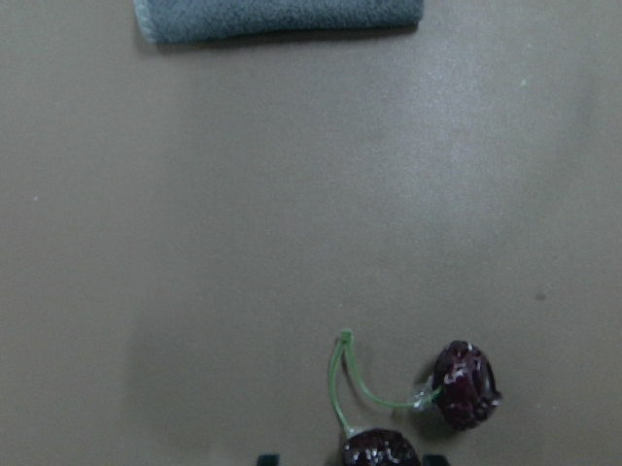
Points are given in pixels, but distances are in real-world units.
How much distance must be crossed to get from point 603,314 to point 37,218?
0.737ft

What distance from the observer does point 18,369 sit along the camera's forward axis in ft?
0.557

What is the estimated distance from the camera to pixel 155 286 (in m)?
0.175

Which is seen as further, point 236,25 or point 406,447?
point 236,25

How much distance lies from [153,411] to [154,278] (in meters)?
0.049

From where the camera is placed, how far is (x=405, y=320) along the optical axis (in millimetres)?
170

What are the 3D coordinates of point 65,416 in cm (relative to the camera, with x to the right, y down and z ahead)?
(-9.1, 6.8, 16.6)

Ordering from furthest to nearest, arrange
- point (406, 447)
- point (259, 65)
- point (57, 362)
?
point (259, 65)
point (57, 362)
point (406, 447)

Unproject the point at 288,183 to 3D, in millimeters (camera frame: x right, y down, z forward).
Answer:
(-10, -20, 183)

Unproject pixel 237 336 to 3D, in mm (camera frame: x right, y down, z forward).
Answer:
(-28, 40, 170)

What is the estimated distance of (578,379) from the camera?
6.46 inches

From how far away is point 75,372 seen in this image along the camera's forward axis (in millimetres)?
169

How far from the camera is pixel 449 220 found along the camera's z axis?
0.178 meters

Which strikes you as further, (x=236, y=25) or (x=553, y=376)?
(x=236, y=25)

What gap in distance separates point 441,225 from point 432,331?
4.1 cm

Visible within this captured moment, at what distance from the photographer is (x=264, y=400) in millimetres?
165

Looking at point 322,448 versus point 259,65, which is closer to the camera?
point 322,448

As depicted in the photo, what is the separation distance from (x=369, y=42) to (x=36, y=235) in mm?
161

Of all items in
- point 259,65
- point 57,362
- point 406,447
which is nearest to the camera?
point 406,447

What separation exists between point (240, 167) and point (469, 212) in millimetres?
94

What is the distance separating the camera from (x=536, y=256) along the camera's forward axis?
17.4cm

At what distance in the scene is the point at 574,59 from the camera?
0.631 ft

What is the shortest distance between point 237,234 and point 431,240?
7.7 centimetres
